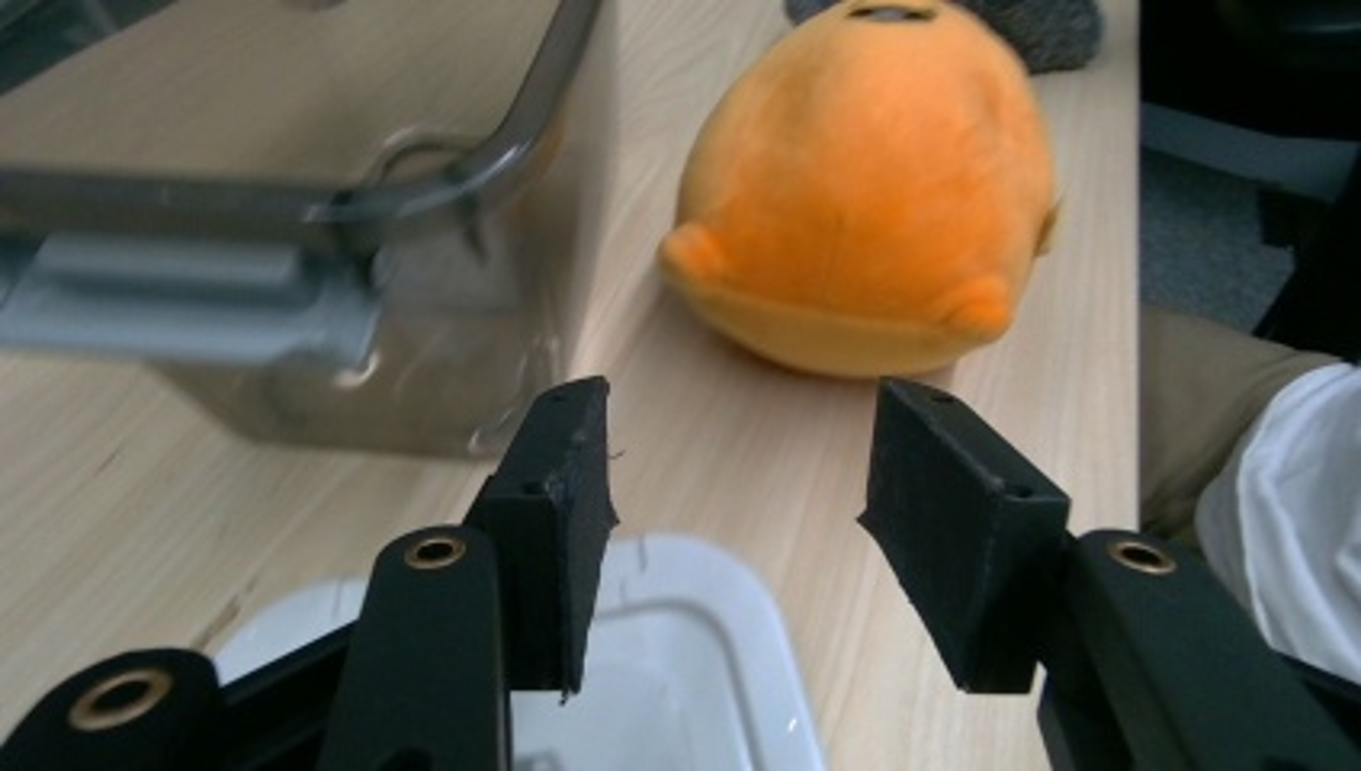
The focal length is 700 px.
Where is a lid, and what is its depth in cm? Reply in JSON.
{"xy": [248, 117], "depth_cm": 38.0}
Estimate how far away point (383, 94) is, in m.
0.391
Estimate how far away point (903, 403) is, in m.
0.094
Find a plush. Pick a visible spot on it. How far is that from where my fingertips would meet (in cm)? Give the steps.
Where the fingertips would meet: at (740, 431), depth ≈ 11.4 cm
Plush: at (858, 239), depth ≈ 19.9 cm
Ahead = object depth - fingertip depth = 19.9 - 11.4 = 8.5 cm
Right of the fingertips ≈ 4.1 cm
Down from the fingertips ≈ -4.9 cm
Total distance = √(ahead² + right² + down²) = √(8.5² + 4.1² + (-4.9)²) = 10.6 cm
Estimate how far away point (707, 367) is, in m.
0.273
